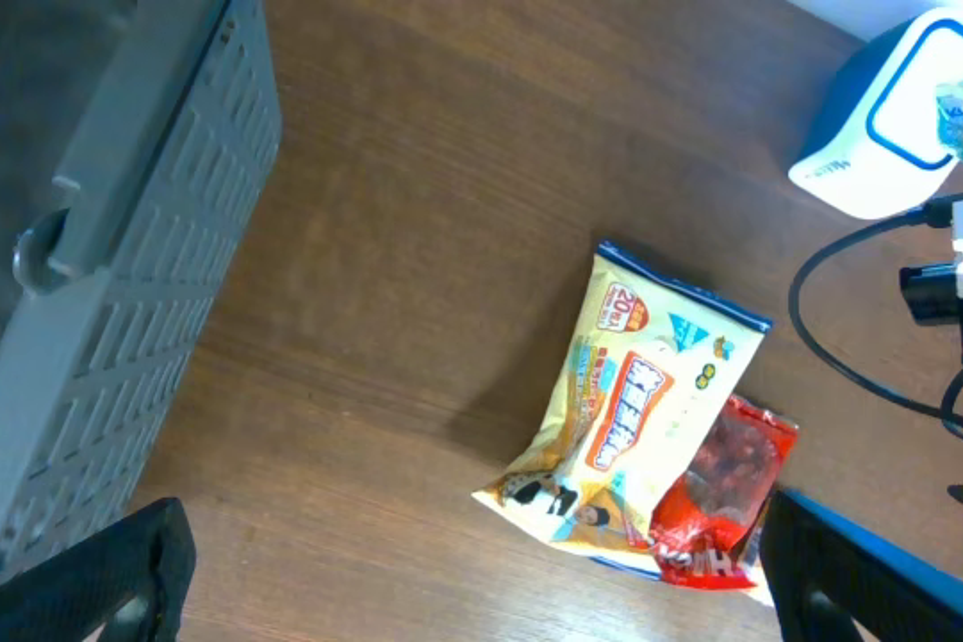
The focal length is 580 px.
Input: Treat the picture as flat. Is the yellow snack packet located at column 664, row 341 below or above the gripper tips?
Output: Above.
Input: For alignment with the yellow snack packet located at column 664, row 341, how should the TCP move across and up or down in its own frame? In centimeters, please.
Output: 13.0 cm right, then 12.2 cm down.
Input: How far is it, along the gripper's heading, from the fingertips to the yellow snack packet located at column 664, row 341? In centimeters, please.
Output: ~29.7 cm.
